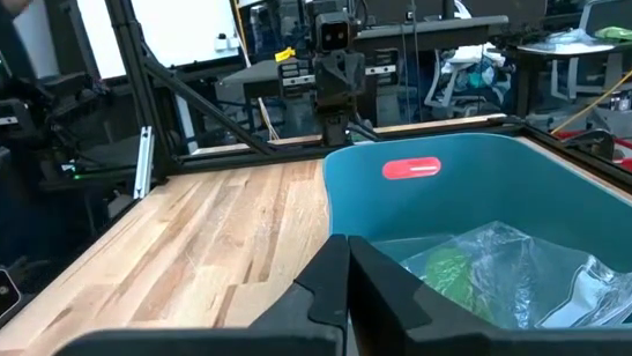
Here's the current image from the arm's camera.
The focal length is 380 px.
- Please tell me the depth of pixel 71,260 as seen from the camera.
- 48 cm
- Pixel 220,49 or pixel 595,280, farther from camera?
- Pixel 220,49
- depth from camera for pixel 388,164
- 37 cm
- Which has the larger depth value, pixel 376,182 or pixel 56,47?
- Pixel 56,47
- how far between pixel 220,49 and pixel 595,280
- 322 cm
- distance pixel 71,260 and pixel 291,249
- 30 cm
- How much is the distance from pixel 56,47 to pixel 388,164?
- 292 cm
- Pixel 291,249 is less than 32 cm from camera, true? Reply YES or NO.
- NO
